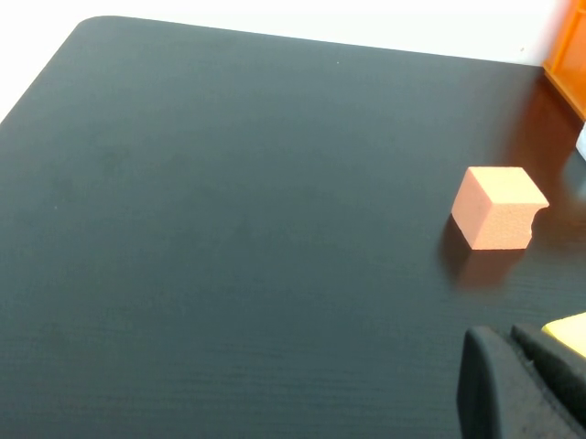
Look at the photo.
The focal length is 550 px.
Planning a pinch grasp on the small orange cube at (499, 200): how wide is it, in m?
0.056 metres

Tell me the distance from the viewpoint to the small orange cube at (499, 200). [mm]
326 millimetres

